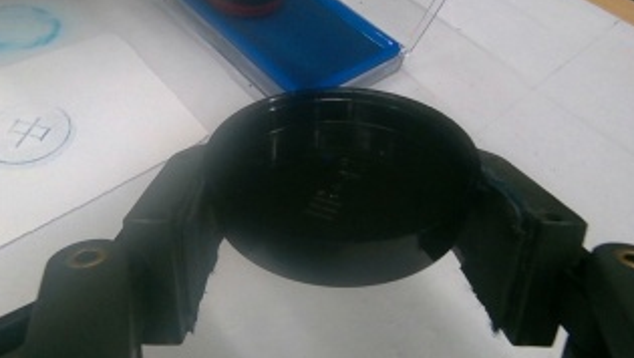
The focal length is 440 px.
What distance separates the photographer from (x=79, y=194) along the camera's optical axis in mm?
188

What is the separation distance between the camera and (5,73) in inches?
8.75

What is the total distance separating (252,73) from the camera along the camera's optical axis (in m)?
0.243

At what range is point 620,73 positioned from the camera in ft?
1.039

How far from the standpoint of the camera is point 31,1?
260mm

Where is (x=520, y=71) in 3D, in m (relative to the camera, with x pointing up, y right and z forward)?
(0.073, 0.137, 0.298)

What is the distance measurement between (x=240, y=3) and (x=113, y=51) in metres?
0.079

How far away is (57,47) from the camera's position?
0.788ft

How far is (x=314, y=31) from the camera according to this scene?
0.263 m

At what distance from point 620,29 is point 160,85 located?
35.7cm

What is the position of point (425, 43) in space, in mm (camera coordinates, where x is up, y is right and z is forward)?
(93, 74, 300)

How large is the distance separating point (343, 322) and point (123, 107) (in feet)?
0.500

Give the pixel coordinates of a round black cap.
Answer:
(341, 188)

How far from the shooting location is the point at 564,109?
0.281 metres

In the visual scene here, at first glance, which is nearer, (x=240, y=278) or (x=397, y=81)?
(x=240, y=278)

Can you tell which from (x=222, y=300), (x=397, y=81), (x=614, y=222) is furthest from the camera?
(x=397, y=81)

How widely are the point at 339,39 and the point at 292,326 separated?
17.0 cm

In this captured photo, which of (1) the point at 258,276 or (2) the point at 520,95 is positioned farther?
(2) the point at 520,95
